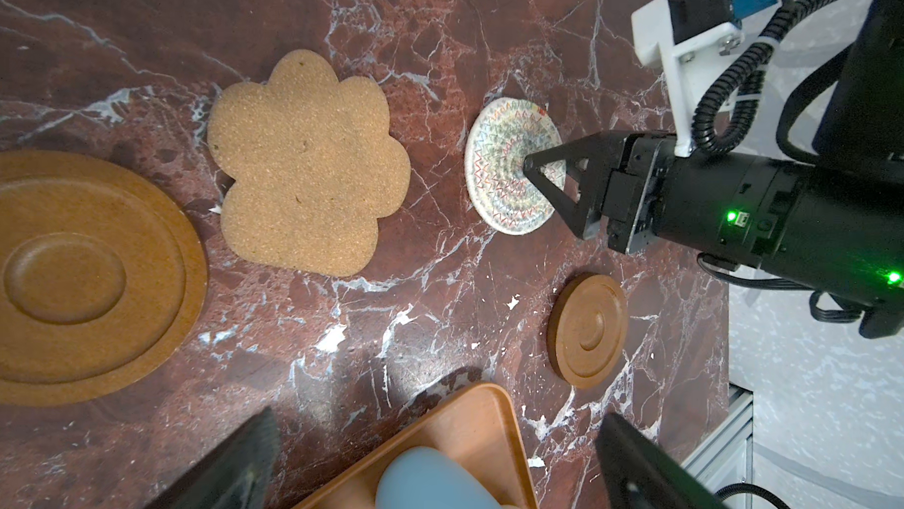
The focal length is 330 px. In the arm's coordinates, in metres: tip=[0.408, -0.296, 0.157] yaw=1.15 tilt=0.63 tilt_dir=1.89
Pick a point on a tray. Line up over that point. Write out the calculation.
Tray: at (468, 428)
Going straight down, the gripper lands at: (328, 312)
Offset right in the picture ~ 0.113 m
Offset up in the picture ~ -0.106 m
Picture right, in the arm's axes = (cos(yaw), sin(yaw)) = (cos(1.15), sin(1.15)) = (0.408, 0.913)
Picture up, in the arm's axes = (-sin(yaw), cos(yaw)) = (-0.913, 0.408)
Move = offset right * picture right + offset up * picture up = 0.113 * (0.408, 0.913) + (-0.106) * (-0.913, 0.408) = (0.143, 0.060) m
Goal = tip + move = (0.408, -0.296) + (0.143, 0.060) = (0.551, -0.236) m
Distance to move = sqrt(0.143**2 + 0.060**2) = 0.155 m
Lined up to begin with (within 0.02 m)? 0.155 >= 0.02, so no
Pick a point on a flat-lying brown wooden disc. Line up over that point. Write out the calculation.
Flat-lying brown wooden disc: at (86, 261)
Going straight down, the gripper lands at: (328, 312)
Offset right in the picture ~ -0.112 m
Offset up in the picture ~ 0.038 m
Picture right, in the arm's axes = (cos(yaw), sin(yaw)) = (cos(1.15), sin(1.15)) = (0.408, 0.913)
Picture up, in the arm's axes = (-sin(yaw), cos(yaw)) = (-0.913, 0.408)
Move = offset right * picture right + offset up * picture up = -0.112 * (0.408, 0.913) + 0.038 * (-0.913, 0.408) = (-0.080, -0.087) m
Goal = tip + move = (0.408, -0.296) + (-0.080, -0.087) = (0.328, -0.383) m
Distance to move = sqrt((-0.080)**2 + (-0.087)**2) = 0.118 m
Lined up to begin with (within 0.02 m)? 0.118 >= 0.02, so no
